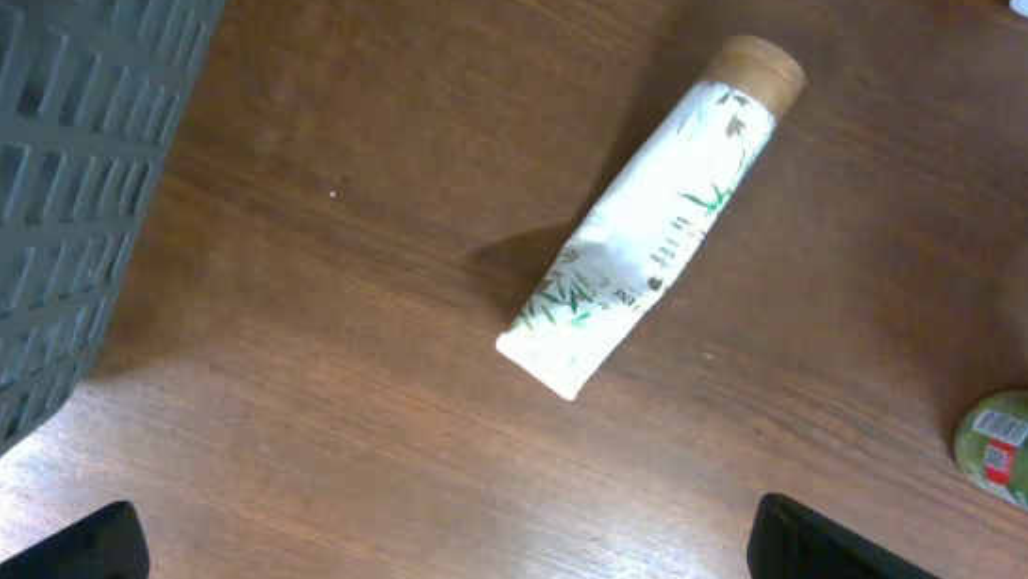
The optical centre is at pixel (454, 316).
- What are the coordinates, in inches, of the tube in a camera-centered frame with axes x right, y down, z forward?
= [3.8, -1.4, 13.2]
